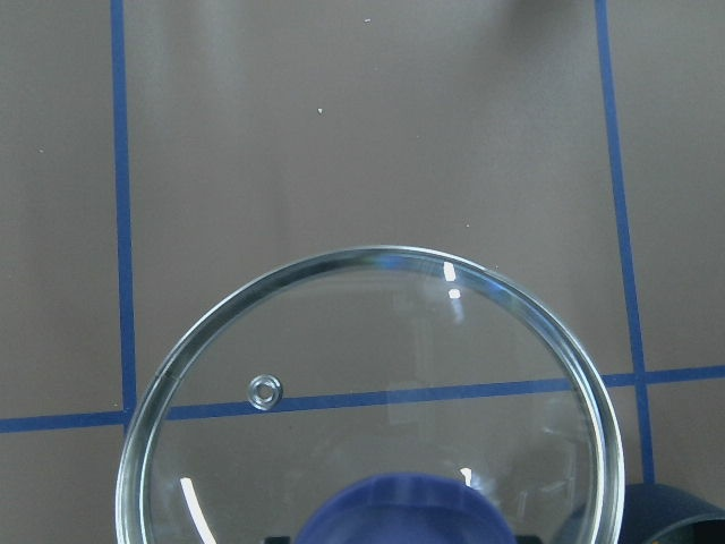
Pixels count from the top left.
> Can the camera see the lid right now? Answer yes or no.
yes
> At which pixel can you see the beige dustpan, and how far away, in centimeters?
not in view
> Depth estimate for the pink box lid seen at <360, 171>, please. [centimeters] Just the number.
no pink box lid in view
